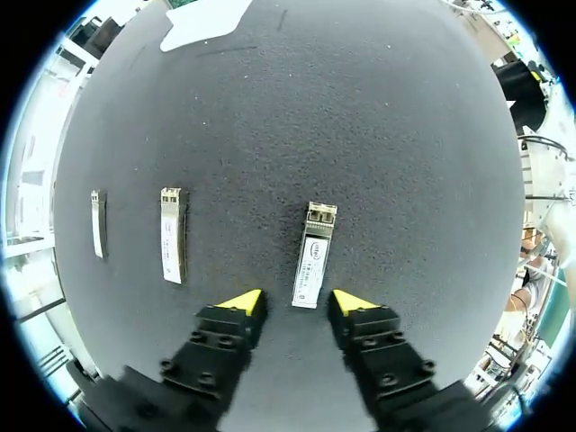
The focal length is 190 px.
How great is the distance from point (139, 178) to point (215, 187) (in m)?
0.07

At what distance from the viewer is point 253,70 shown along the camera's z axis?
0.10 m

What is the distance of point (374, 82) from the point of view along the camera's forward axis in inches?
3.81

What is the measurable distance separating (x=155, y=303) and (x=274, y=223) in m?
0.11

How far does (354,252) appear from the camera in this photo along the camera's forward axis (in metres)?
0.10

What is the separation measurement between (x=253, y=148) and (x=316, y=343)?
0.12 meters

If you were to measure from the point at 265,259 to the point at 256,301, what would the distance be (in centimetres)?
2.3

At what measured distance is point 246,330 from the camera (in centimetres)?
7.1

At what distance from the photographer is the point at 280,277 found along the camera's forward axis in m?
0.10

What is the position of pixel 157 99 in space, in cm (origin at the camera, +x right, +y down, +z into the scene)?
(-10.7, -9.3, 9.3)

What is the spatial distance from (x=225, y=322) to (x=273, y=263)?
4.2 centimetres

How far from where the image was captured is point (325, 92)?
0.318 feet

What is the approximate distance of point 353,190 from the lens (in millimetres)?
100

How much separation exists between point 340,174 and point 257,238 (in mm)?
57

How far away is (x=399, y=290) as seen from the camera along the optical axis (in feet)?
0.34

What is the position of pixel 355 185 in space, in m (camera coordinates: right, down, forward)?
(0.033, -0.019, 0.100)

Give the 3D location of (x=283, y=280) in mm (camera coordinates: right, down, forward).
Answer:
(-7, 34, 102)

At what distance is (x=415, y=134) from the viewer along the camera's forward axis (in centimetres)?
9.9
